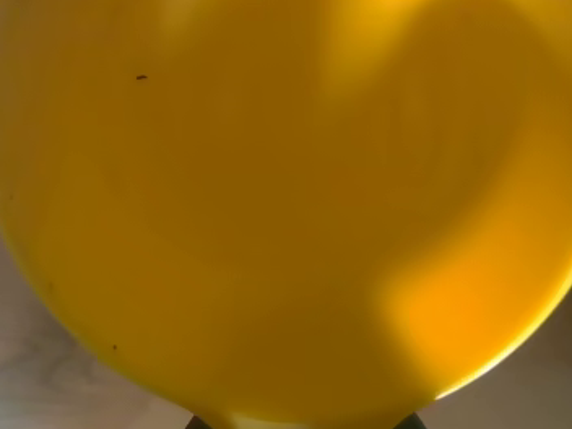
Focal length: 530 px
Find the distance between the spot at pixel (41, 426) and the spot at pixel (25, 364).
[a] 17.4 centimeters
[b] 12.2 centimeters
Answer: [a] 17.4 centimeters
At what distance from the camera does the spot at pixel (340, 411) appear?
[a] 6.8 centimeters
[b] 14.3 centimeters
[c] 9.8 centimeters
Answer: [a] 6.8 centimeters
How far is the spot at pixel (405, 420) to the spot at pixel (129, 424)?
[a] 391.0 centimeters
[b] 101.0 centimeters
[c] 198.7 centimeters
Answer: [b] 101.0 centimeters
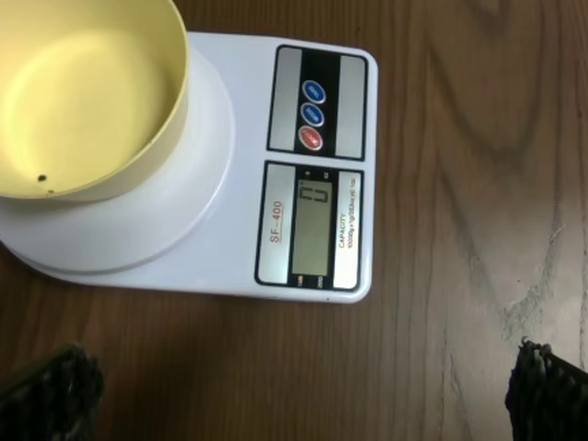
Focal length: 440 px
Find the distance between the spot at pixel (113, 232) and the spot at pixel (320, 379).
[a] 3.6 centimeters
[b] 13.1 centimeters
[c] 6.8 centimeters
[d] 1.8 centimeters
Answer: [b] 13.1 centimeters
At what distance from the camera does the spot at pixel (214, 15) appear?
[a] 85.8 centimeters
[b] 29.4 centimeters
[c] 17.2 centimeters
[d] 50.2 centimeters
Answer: [b] 29.4 centimeters
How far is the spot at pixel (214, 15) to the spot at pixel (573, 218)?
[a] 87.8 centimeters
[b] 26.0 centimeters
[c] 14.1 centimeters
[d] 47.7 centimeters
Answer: [b] 26.0 centimeters
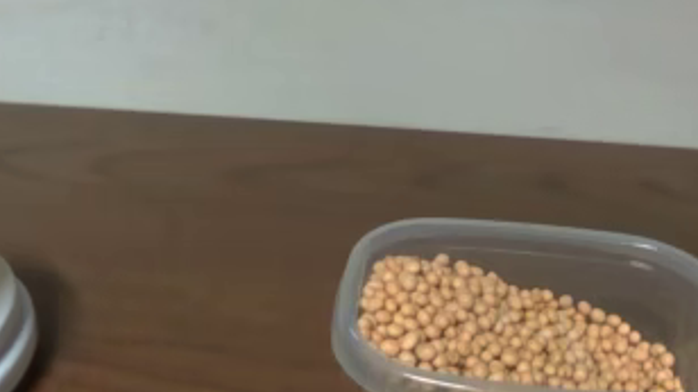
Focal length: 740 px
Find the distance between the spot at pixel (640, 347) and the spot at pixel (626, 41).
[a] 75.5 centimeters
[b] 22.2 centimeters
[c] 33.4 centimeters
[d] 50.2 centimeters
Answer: [c] 33.4 centimeters
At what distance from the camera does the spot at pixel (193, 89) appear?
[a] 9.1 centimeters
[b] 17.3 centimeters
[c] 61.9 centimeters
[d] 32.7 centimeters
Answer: [c] 61.9 centimeters
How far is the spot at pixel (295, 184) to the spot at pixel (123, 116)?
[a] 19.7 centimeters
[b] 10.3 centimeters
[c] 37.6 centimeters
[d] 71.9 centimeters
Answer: [a] 19.7 centimeters
